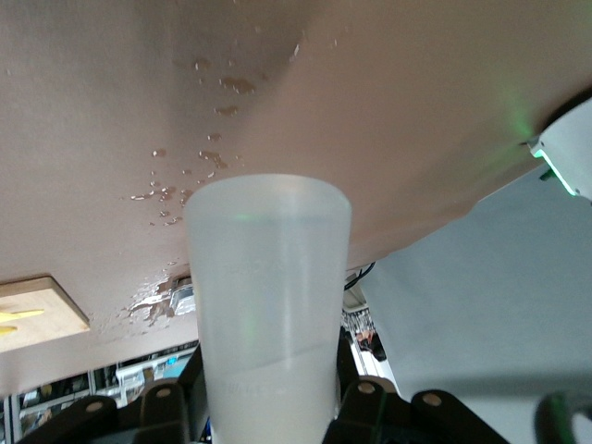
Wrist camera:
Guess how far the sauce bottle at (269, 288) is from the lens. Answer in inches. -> 4.9
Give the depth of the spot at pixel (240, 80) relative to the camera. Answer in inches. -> 9.1
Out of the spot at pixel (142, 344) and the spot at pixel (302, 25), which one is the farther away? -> spot at pixel (142, 344)
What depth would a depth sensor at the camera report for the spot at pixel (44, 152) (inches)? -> 9.3
